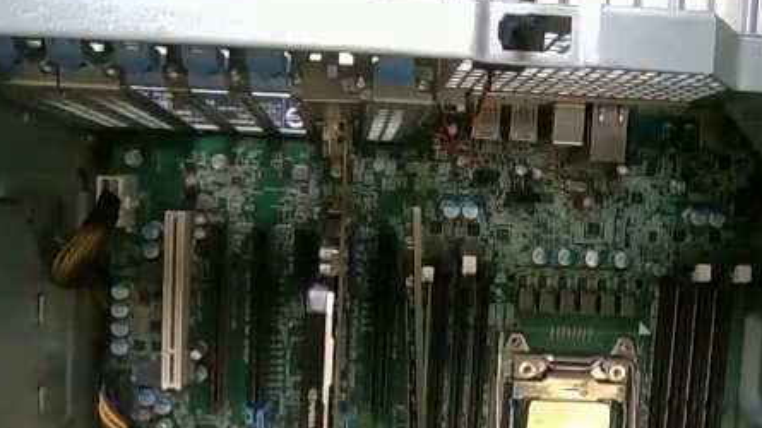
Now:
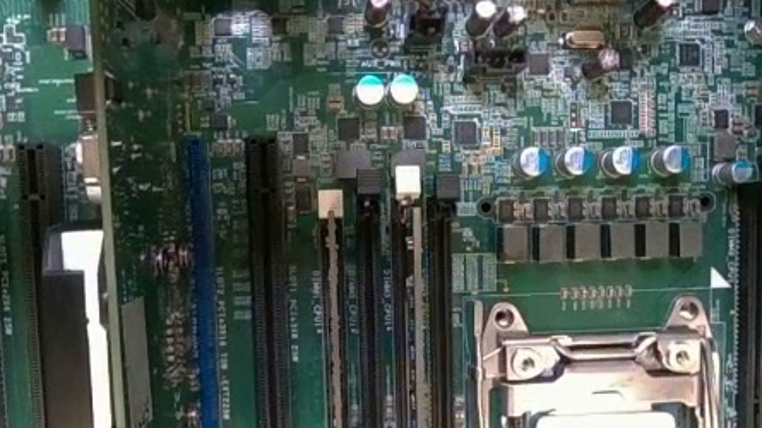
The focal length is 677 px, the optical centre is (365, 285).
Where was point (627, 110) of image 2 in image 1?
[597, 227]
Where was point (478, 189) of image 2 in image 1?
[507, 267]
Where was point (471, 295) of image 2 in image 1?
[498, 327]
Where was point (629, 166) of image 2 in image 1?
[595, 262]
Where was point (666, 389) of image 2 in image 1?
[606, 390]
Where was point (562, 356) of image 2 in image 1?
[547, 367]
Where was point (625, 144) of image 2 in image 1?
[594, 248]
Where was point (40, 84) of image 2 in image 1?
[264, 190]
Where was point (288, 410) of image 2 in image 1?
[388, 384]
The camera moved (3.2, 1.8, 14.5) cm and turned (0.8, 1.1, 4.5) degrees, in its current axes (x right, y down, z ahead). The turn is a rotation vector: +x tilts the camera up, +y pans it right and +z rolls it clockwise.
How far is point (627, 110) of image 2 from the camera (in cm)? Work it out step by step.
Match in image 1: (597, 227)
Lens distortion: small
With the camera's turn undone = (597, 227) rotated by (-0.8, -1.1, -4.5) degrees = (577, 219)
Disparity in y = 219 − 110 = 109 px
Pixels from centre = 219 − 285 = -66 px
Depth = (focal length × move down − pixels from centre × move ahead) ÷ disparity = (677 × 1.8 − (-66) × 14.5) ÷ 109 = (1218.6 − (-957)) ÷ 109 = 2175.6 ÷ 109 = 20.0 cm
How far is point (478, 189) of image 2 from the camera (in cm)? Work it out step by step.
Match in image 1: (507, 267)
Lens distortion: small
With the camera's turn undone = (507, 267) rotated by (-0.8, -1.1, -4.5) degrees = (492, 266)
Disparity in y = 266 − 189 = 77 px
Pixels from centre = 266 − 285 = -19 px
Depth = (focal length × move down − pixels from centre × move ahead) ÷ disparity = (677 × 1.8 − (-19) × 14.5) ÷ 77 = (1218.6 − (-275.5)) ÷ 77 = 1494.1 ÷ 77 = 19.4 cm
